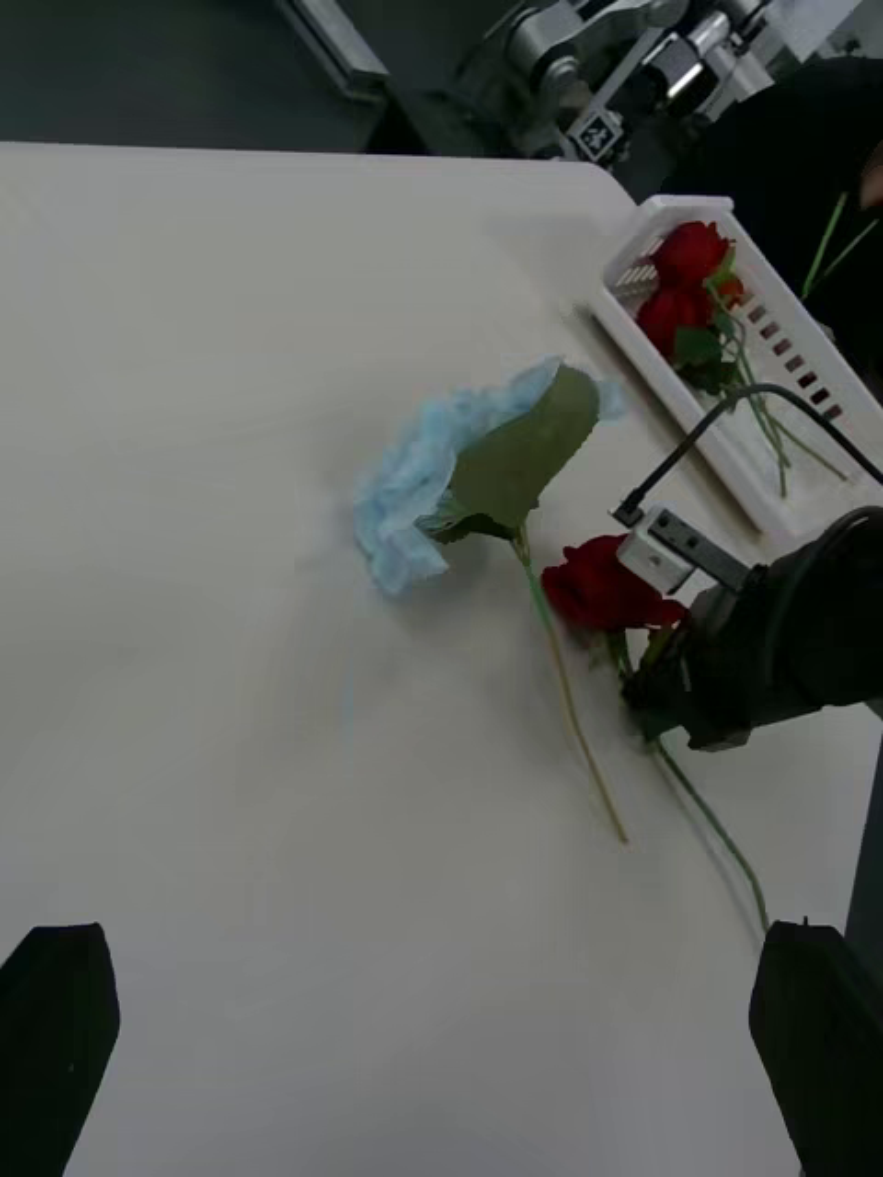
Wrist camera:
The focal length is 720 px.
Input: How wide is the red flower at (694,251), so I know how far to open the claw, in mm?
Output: 75 millimetres
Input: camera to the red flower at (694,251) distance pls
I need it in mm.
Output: 738 millimetres
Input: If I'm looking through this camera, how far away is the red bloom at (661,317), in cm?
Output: 74.3 centimetres
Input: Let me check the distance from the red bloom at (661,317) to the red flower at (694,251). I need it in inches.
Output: 2.9 inches
